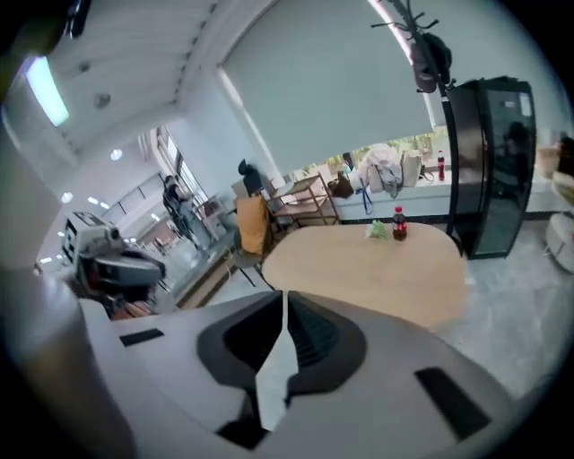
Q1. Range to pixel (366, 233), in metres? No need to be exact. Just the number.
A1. 0.62

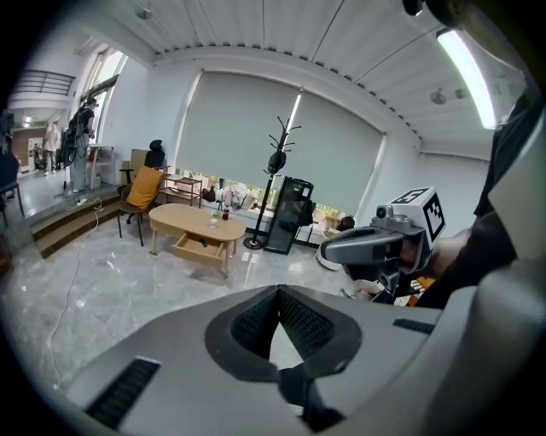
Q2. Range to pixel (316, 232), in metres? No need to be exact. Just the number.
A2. 2.14

